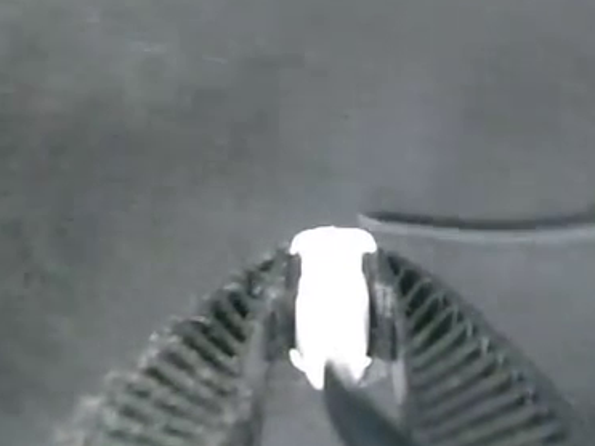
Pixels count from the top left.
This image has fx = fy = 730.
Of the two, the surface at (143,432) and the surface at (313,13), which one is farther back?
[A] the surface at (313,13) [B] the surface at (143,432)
[A] the surface at (313,13)
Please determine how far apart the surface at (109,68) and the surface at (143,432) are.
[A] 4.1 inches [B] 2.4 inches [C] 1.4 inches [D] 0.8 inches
[A] 4.1 inches
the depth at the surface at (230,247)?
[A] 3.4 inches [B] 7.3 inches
[B] 7.3 inches
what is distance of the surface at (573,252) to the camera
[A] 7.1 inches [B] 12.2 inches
[A] 7.1 inches
